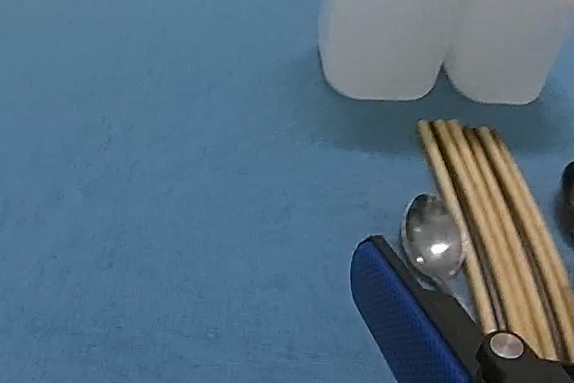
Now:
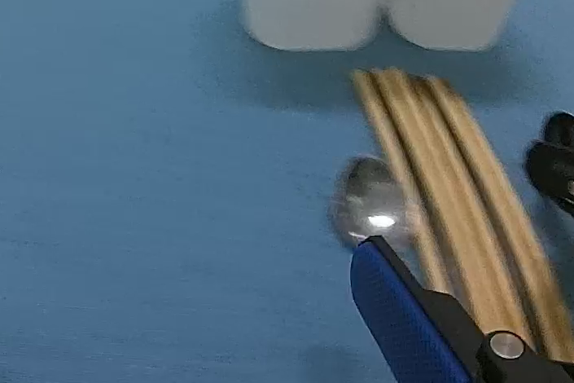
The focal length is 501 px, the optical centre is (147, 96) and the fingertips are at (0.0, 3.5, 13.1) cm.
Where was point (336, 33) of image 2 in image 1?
[403, 87]
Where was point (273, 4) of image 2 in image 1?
[351, 59]
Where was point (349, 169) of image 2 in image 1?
[414, 202]
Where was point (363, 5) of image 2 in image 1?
[427, 62]
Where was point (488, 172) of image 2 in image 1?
[526, 211]
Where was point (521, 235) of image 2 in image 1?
[552, 266]
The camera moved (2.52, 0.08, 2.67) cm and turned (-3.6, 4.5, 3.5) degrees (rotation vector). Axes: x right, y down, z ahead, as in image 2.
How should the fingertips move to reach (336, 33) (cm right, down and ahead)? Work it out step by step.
Same point in image 1: (403, 87)
Lens distortion: too large to triangulate
Estimated depth ≈ 21.7 cm
Right of the camera ≈ 8.7 cm
Down from the camera ≈ -2.9 cm
Offset = (right, down, depth) - fingertips = (8.7, -2.9, 21.7) - (0.0, 3.5, 13.1) = (8.7, -6.4, 8.6) cm
Between the fingers? no
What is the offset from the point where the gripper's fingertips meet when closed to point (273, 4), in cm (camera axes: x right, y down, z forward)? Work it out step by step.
Same point in image 1: (351, 59)
Lens distortion: too large to triangulate
Estimated depth ≈ 20.8 cm
Right of the camera ≈ 5.4 cm
Down from the camera ≈ -4.0 cm
Offset = (right, down, depth) - fingertips = (5.4, -4.0, 20.8) - (0.0, 3.5, 13.1) = (5.4, -7.5, 7.7) cm
Between the fingers? no
